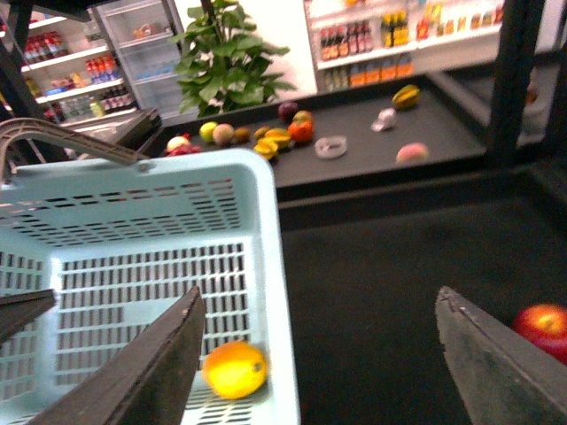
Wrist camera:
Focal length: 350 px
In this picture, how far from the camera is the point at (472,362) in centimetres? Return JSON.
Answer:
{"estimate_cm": 8.1}
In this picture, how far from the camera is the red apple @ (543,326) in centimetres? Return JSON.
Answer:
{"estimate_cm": 45.5}
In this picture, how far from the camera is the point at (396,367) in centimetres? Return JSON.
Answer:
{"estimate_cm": 51.7}
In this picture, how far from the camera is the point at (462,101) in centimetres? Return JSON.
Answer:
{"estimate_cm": 109.8}
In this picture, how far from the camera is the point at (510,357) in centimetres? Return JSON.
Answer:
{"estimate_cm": 7.0}
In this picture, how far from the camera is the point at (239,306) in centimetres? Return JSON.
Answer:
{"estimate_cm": 50.1}
